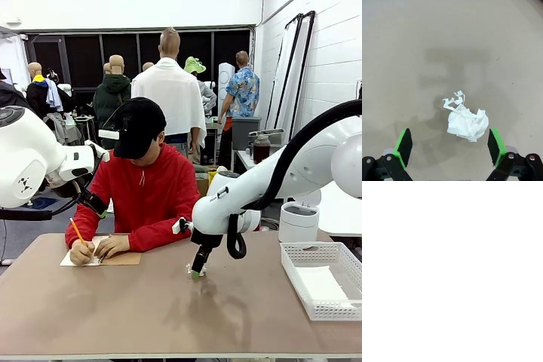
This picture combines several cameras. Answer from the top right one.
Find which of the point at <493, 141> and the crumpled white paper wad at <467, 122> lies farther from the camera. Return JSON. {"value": "crumpled white paper wad at <467, 122>"}
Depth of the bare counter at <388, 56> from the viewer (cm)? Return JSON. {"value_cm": 16.0}
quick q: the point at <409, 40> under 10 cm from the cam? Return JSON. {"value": false}
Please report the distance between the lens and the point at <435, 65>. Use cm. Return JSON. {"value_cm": 16.3}
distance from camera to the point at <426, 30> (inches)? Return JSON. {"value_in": 6.2}
